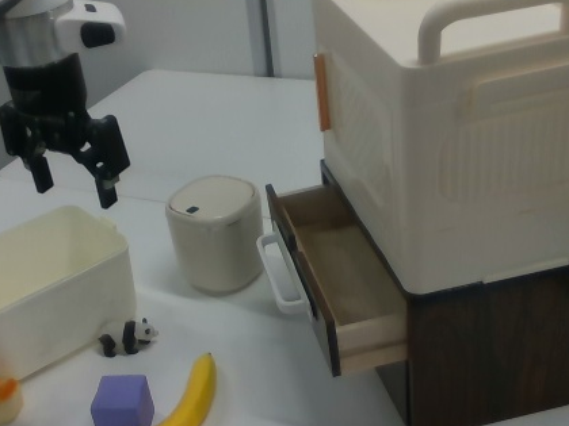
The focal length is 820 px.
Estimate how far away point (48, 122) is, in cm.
84.6
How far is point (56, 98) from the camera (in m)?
0.804
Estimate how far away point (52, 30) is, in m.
0.764
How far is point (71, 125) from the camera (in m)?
0.831
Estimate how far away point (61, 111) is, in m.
0.813
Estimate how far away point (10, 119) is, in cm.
87.5
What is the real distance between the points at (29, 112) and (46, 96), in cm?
2.7
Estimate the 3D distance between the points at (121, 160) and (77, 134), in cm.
5.1
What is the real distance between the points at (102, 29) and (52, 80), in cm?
6.9
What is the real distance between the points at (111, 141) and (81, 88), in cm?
6.0
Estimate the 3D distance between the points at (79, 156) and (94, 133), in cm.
3.7
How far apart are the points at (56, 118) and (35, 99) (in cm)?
3.9
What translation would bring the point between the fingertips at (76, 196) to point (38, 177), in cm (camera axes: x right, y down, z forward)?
-4.3, -2.1, 0.3
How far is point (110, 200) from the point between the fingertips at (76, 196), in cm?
5.6
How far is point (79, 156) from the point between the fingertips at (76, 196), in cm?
7.8
